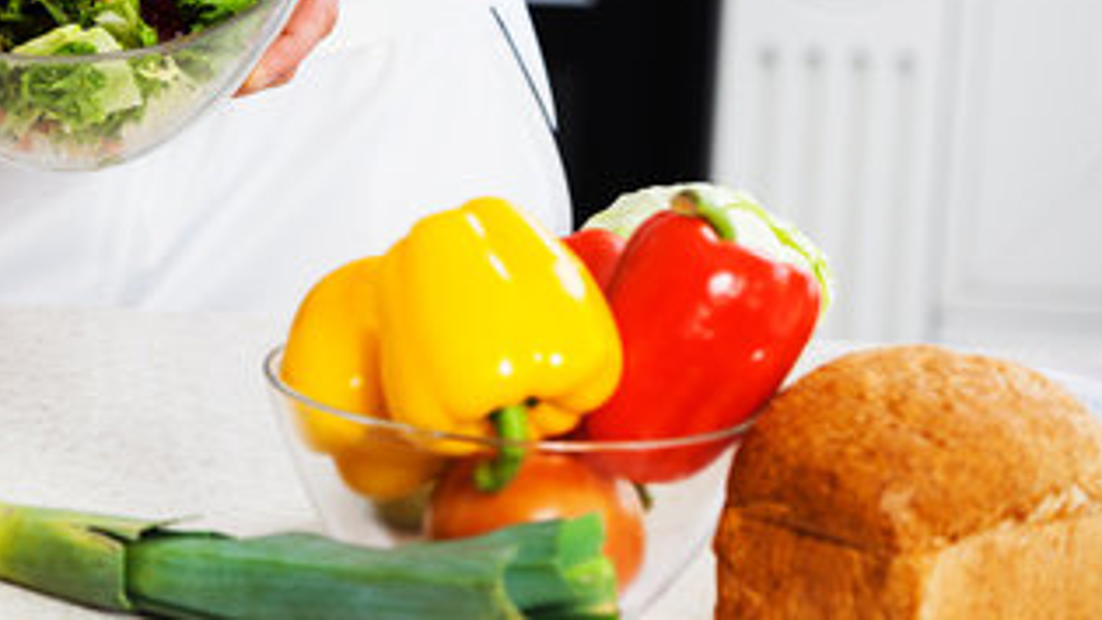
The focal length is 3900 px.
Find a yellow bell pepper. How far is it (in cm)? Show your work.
Pixel: (491, 324)
Edge pixels: (379, 267), (613, 387)
Apparent span = sqrt((613 - 379)**2 + (387 - 267)**2) = 263 px
Physical span ~ 9.3 cm
Depth = focal length * physical span / apparent span = 3900 * 9.3 / 263 = 137.9 cm
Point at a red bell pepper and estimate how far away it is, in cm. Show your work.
Pixel: (697, 338)
Edge pixels: (645, 481), (732, 225)
Apparent span = sqrt((732 - 645)**2 + (481 - 225)**2) = 270 px
Physical span ~ 9.7 cm
Depth = focal length * physical span / apparent span = 3900 * 9.7 / 270 = 140.1 cm
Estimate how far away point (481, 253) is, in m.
1.392
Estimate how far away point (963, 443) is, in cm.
136.8
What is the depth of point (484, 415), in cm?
137.6
